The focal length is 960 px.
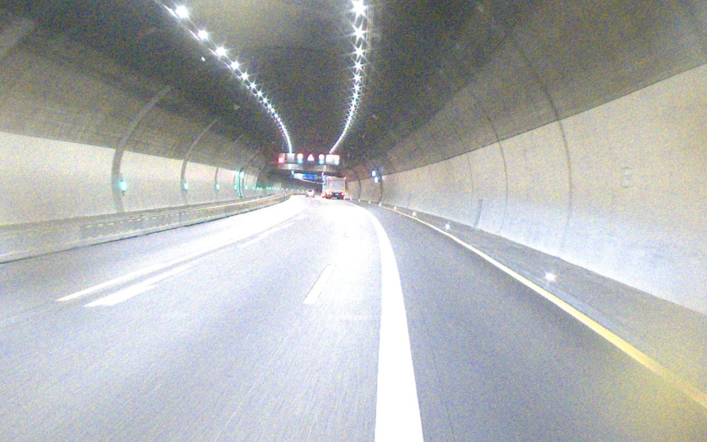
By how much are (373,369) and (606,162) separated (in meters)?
10.8

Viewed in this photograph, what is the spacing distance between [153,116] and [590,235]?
35.2 m

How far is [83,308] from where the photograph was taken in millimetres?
12096

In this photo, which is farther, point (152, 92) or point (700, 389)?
point (152, 92)

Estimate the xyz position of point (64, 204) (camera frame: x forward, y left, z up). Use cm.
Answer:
(3936, 1154, 62)

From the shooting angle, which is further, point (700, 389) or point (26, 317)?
point (26, 317)

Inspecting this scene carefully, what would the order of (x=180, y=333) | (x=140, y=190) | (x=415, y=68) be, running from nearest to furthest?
(x=180, y=333) < (x=415, y=68) < (x=140, y=190)

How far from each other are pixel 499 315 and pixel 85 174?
111 ft

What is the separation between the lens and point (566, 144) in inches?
837

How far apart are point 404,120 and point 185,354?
4954 centimetres

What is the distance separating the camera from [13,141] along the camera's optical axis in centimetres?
3365

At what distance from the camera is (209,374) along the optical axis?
26.3 feet

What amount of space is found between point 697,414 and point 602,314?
16.0 feet

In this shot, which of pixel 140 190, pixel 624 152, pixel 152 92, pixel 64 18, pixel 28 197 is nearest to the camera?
pixel 624 152

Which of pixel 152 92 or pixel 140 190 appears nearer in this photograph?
pixel 152 92

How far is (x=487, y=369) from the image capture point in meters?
8.32

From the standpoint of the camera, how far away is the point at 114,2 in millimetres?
31052

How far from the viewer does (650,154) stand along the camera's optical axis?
14914 millimetres

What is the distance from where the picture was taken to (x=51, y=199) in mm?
37869

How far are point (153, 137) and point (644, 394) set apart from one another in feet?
160

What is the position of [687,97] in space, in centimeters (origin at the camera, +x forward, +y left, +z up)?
(1253, -448, 158)

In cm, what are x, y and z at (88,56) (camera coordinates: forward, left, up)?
(3483, 943, 562)

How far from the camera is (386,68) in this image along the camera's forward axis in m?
43.3
